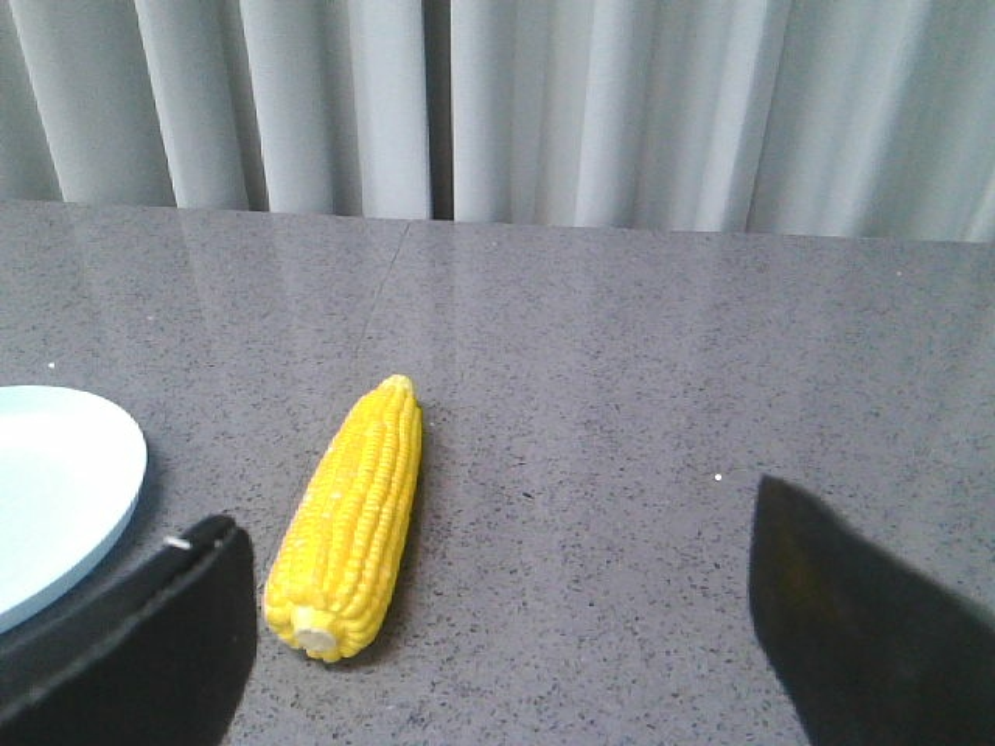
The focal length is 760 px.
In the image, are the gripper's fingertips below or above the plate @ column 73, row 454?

below

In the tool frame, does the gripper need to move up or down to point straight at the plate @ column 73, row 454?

down

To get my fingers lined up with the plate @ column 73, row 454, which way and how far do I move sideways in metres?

0.234 m left

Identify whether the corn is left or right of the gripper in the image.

left

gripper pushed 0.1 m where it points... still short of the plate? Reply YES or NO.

YES

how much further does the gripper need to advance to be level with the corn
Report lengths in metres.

0.159 m

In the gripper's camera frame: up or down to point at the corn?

down

